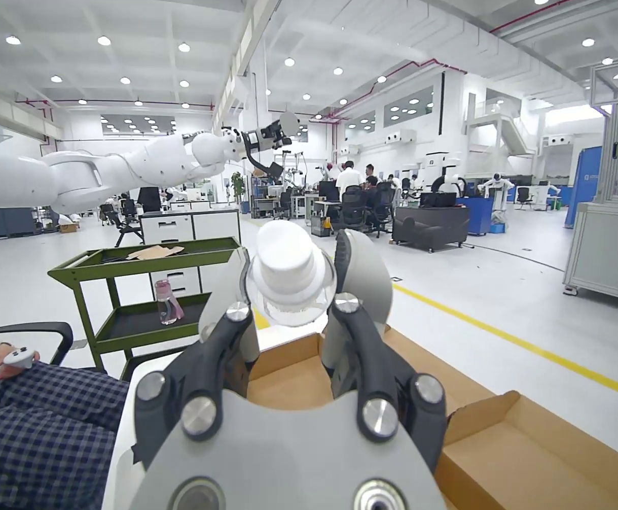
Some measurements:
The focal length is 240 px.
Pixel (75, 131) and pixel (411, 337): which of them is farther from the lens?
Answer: Pixel (75, 131)
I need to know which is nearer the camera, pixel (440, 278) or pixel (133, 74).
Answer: Pixel (440, 278)
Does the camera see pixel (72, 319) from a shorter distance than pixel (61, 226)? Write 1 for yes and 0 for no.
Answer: 1
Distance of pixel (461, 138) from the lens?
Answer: 4.64 meters
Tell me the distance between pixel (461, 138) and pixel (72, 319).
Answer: 6.39 meters
